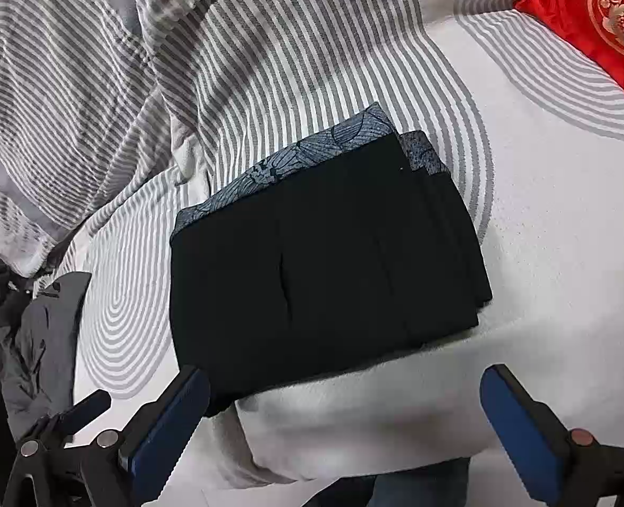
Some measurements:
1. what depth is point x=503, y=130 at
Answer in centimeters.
roughly 26.5 cm
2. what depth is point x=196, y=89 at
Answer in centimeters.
roughly 40.2 cm
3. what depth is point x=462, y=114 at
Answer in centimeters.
roughly 29.0 cm
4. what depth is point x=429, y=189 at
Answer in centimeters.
roughly 22.7 cm
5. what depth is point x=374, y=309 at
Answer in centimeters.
roughly 20.0 cm
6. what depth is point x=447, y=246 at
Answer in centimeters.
roughly 19.7 cm
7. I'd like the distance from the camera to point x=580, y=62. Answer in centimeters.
roughly 23.7 cm
